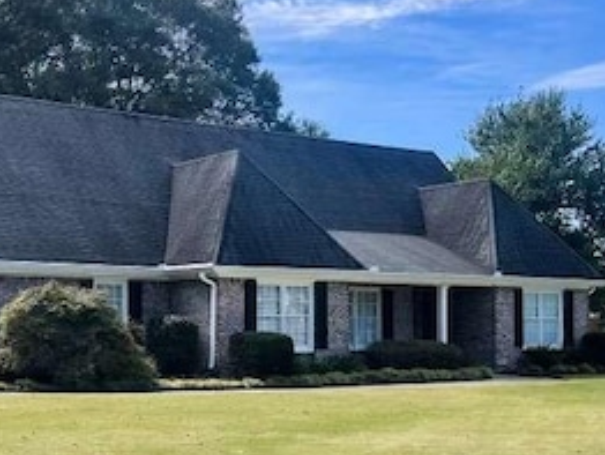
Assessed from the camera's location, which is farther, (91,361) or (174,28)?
(174,28)

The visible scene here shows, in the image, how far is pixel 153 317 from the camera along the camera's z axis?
28139 mm

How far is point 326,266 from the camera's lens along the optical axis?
94.1 ft

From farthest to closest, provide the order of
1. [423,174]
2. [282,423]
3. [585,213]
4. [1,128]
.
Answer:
[585,213] > [423,174] > [1,128] > [282,423]

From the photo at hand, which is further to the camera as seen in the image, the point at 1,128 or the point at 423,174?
the point at 423,174

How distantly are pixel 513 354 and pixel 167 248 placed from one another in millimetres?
10069

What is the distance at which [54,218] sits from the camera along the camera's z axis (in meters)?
28.3

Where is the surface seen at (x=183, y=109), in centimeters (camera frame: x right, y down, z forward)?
(-503, -494, 5052)

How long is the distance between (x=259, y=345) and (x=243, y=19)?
34.2 meters

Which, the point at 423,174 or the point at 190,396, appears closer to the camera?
the point at 190,396

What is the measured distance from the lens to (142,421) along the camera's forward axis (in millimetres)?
15366

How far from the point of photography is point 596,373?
1279 inches

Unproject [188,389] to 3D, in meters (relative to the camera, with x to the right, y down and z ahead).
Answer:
(-2.28, 3.22, 23.60)

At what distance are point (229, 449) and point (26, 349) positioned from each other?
1154 cm

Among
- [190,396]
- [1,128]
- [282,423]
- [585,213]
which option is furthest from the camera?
[585,213]

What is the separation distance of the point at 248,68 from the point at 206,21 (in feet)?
9.68

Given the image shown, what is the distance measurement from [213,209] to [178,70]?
82.2 feet

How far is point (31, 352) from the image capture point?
75.4 ft

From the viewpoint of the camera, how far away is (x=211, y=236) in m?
28.0

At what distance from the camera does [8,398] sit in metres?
19.3

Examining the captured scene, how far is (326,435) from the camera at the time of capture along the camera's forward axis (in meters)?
14.2

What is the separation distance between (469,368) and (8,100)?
13715 mm

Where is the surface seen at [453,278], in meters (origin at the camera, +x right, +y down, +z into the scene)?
(3.93, 1.34, 31.56)
